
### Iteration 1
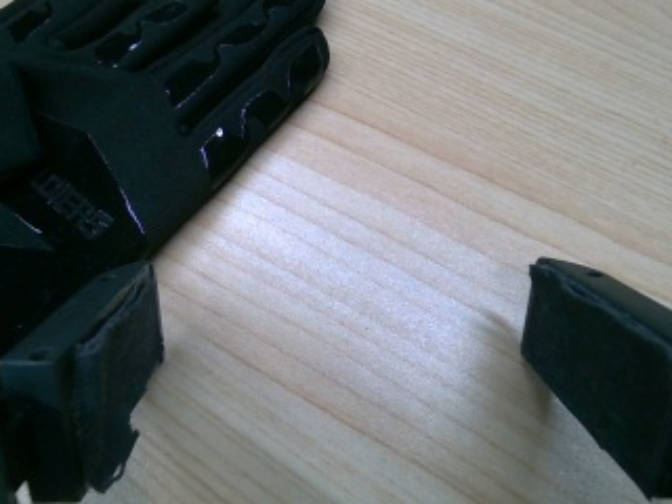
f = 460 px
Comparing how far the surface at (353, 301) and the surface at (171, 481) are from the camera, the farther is the surface at (353, 301).

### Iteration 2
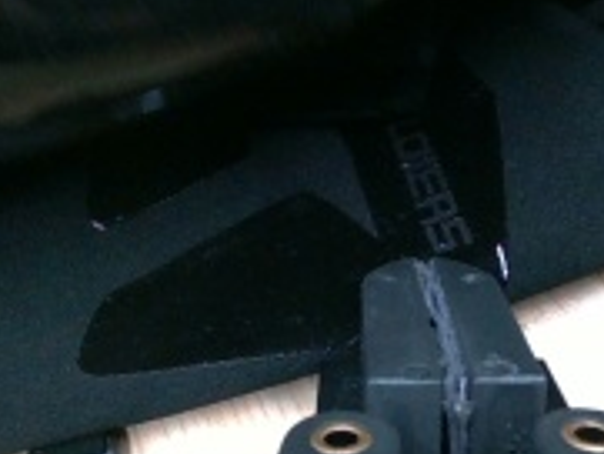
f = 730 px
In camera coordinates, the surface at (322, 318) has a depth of 0.13 meters.
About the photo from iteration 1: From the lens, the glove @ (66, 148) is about 0.12 meters away.
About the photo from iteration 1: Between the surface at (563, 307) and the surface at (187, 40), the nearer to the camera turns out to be the surface at (563, 307).
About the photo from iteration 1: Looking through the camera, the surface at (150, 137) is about 0.12 meters away.
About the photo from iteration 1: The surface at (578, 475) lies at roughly 0.11 meters from the camera.
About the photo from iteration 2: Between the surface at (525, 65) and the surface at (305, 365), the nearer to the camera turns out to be the surface at (305, 365).
